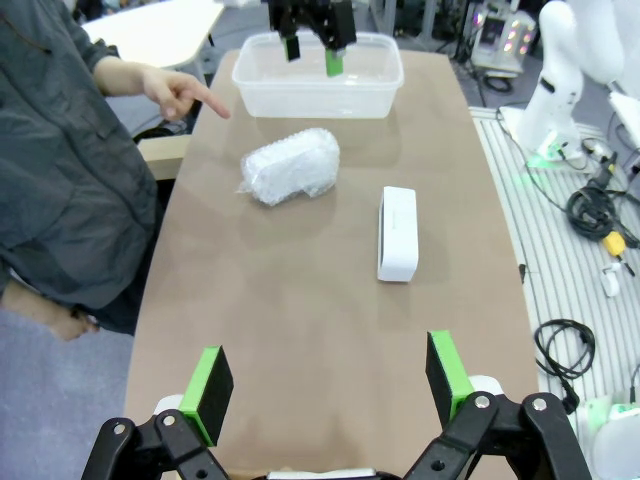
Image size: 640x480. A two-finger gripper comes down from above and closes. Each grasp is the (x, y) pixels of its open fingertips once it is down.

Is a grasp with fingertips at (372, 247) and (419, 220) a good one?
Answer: Yes

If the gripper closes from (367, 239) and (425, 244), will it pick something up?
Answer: Yes

